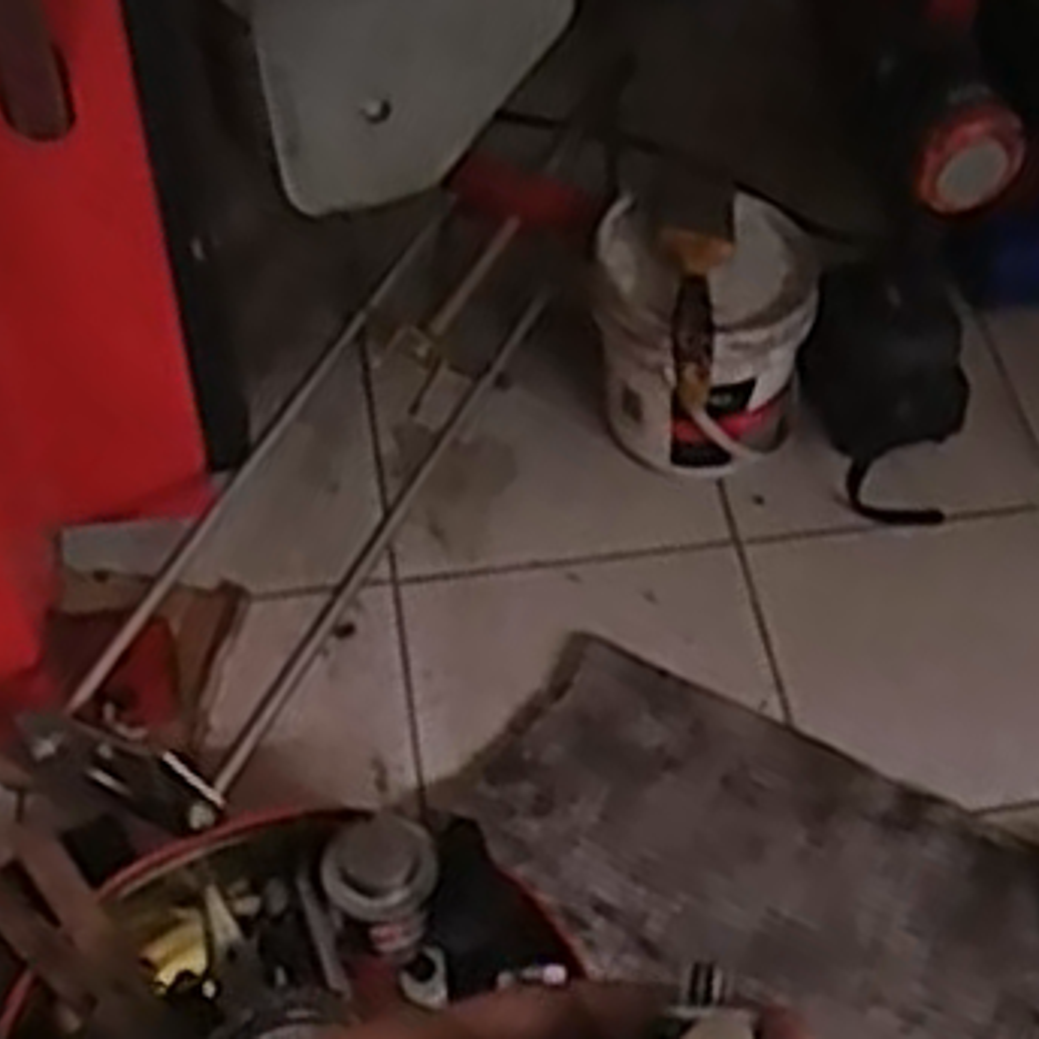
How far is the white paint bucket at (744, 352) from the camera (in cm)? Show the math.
Edge pixels: (735, 195), (735, 471)
Physical size ≈ 16.2 cm
Size in pixels = 471 − 195 = 276 px
Focal length ≈ 1850 px
Distance = focal length × physical size ÷ size in pixels = 1850 × 16.2 ÷ 276 = 108.6 cm
